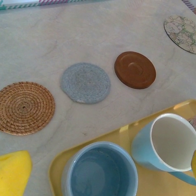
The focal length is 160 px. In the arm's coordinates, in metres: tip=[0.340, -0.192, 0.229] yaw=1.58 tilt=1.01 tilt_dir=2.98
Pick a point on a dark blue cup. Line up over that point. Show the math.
Dark blue cup: pixel (100, 171)
Spot straight below the gripper: (78, 180)
Gap right in the picture ≈ 0.037 m
Gap up in the picture ≈ 0.015 m
Picture right, in the arm's axes = (cos(yaw), sin(yaw)) = (cos(1.58), sin(1.58)) = (-0.009, 1.000)
Picture up, in the arm's axes = (-sin(yaw), cos(yaw)) = (-1.000, -0.009)
Move = gap right × picture right + gap up × picture up = 0.037 × (-0.009, 1.000) + 0.015 × (-1.000, -0.009) = (-0.015, 0.037) m
Target = tip + move = (0.340, -0.192) + (-0.015, 0.037) = (0.325, -0.155) m
Distance to move = √((-0.015)² + 0.037²) = 0.040 m
Already lined up (within 0.02 m)? 0.040 ≥ 0.02, so no
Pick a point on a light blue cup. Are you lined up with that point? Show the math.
Light blue cup: pixel (169, 143)
Spot straight below the gripper: (78, 180)
Gap right in the picture ≈ 0.153 m
Gap up in the picture ≈ 0.060 m
Picture right, in the arm's axes = (cos(yaw), sin(yaw)) = (cos(1.58), sin(1.58)) = (-0.009, 1.000)
Picture up, in the arm's axes = (-sin(yaw), cos(yaw)) = (-1.000, -0.009)
Move = gap right × picture right + gap up × picture up = 0.153 × (-0.009, 1.000) + 0.060 × (-1.000, -0.009) = (-0.061, 0.152) m
Target = tip + move = (0.340, -0.192) + (-0.061, 0.152) = (0.279, -0.040) m
Distance to move = √((-0.061)² + 0.152²) = 0.164 m
Lined up (within 0.02 m)? 0.164 ≥ 0.02, so no
